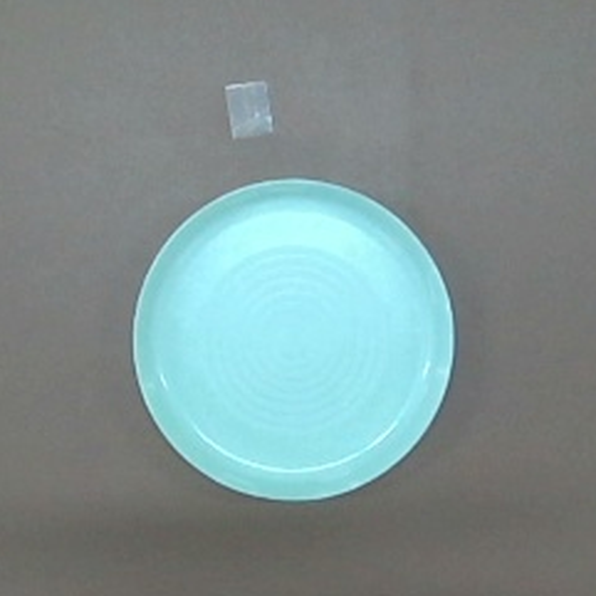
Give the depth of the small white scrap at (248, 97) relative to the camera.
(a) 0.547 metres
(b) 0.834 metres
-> a
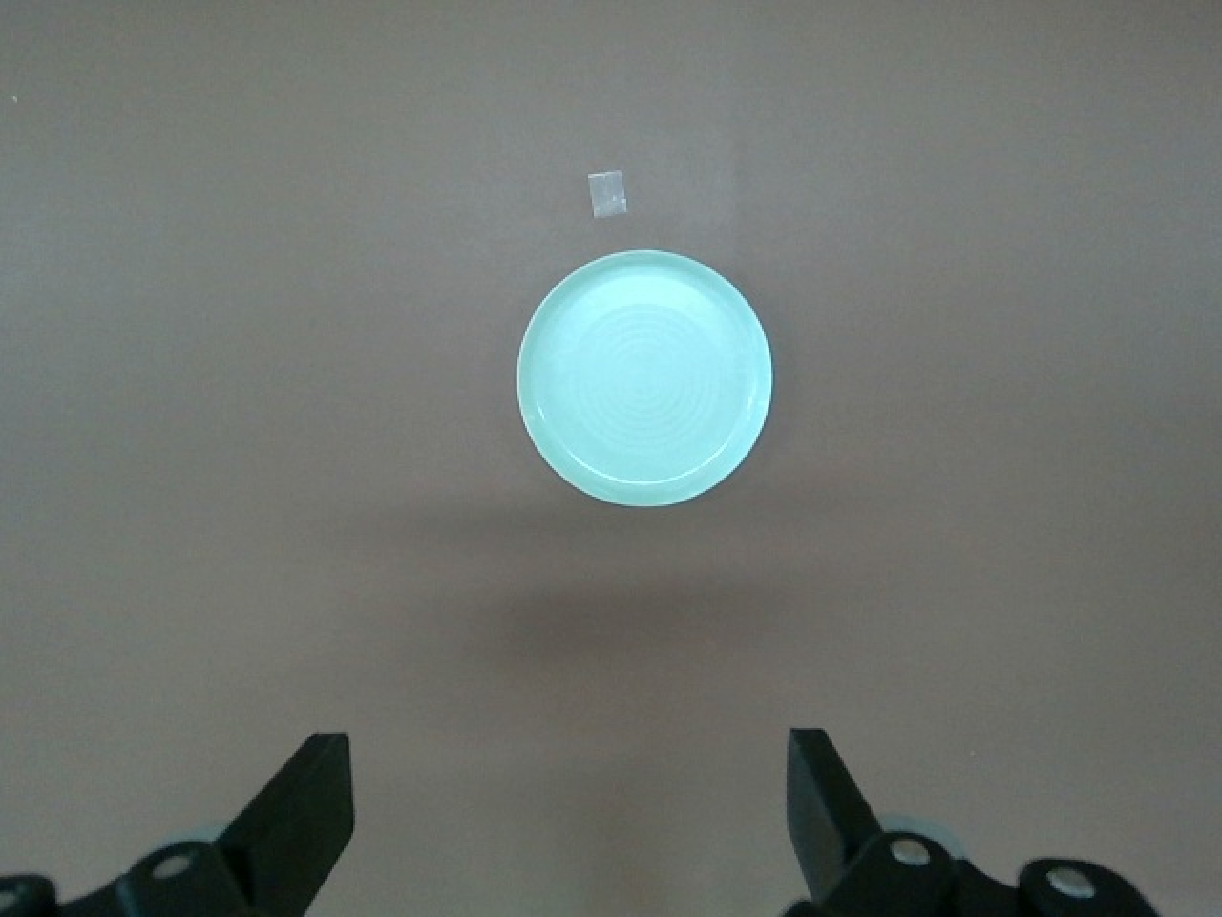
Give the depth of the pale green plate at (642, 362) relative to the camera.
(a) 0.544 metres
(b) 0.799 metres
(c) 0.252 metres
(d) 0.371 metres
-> a
